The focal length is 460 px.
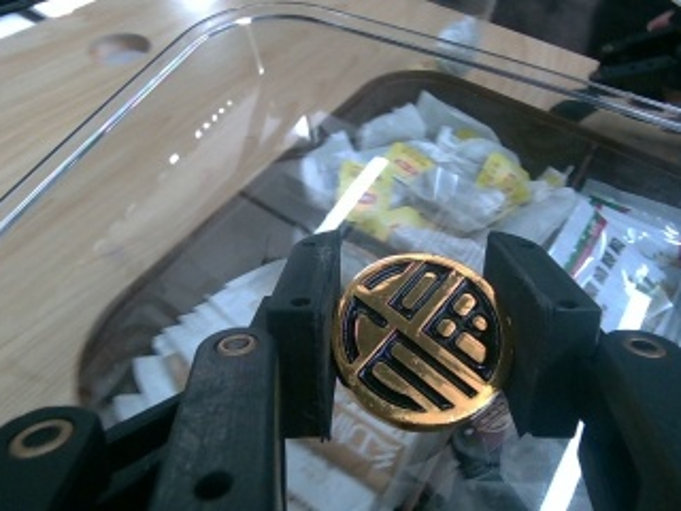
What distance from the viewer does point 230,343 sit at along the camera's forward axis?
7.4 cm

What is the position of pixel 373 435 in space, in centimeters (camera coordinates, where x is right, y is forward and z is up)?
(1.3, 17.8, -7.0)

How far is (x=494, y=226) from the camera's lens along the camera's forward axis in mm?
224

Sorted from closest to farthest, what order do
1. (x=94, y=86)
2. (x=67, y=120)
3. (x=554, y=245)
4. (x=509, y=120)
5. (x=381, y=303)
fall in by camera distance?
(x=381, y=303) < (x=554, y=245) < (x=509, y=120) < (x=67, y=120) < (x=94, y=86)

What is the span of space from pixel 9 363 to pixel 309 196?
163 mm

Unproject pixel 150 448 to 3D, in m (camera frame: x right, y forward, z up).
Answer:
(-0.028, 0.069, -0.028)

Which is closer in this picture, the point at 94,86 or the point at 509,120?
the point at 509,120

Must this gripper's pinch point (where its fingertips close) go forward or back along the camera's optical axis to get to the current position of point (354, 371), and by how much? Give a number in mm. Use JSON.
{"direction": "back", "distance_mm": 25}

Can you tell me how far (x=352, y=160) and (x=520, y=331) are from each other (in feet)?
0.578

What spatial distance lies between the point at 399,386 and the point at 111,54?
41.6 centimetres

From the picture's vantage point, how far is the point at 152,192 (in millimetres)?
298

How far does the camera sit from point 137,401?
0.184m

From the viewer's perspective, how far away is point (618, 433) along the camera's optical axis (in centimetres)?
6.1

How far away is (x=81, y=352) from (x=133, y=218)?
87mm

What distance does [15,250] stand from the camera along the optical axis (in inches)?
10.60

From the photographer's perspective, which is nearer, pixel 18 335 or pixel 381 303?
pixel 381 303

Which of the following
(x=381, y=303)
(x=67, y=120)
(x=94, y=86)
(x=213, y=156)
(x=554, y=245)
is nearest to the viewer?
(x=381, y=303)

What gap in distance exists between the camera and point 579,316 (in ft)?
0.234

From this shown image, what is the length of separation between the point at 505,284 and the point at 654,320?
5.82 inches

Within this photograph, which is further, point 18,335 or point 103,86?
point 103,86

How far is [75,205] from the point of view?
0.290m

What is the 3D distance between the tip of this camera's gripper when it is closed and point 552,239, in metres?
0.124

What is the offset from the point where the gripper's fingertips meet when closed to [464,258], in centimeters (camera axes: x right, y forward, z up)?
(4.0, 9.4, 0.6)

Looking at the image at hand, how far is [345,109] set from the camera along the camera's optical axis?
25.3 cm

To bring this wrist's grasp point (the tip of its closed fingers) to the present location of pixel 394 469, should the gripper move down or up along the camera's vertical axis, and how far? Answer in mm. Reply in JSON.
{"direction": "down", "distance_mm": 74}

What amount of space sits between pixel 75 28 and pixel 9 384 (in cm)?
33.1

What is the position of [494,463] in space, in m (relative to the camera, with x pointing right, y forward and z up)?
(0.055, 0.161, -0.074)
